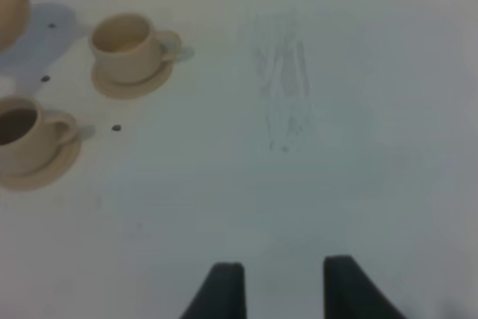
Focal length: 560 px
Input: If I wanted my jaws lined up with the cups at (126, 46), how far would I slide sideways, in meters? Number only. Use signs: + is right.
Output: -0.108
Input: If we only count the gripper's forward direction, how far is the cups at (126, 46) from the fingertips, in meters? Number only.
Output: 0.359
